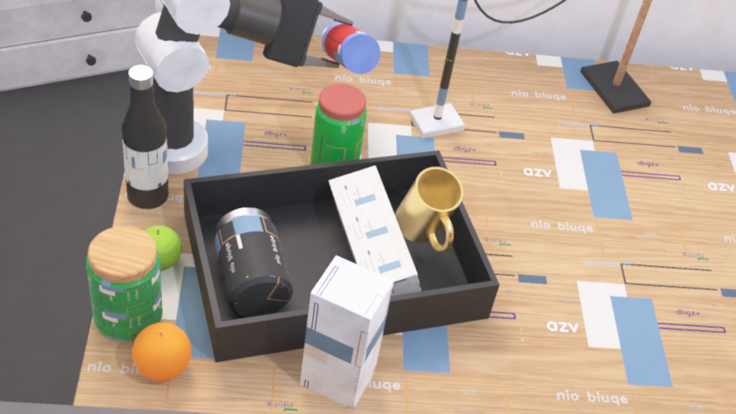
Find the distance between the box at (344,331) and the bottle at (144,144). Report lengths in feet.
1.3 feet
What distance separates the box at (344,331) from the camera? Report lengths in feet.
4.0 feet
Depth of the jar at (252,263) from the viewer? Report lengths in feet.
4.4 feet
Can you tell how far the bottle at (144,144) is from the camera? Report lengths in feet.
4.6 feet
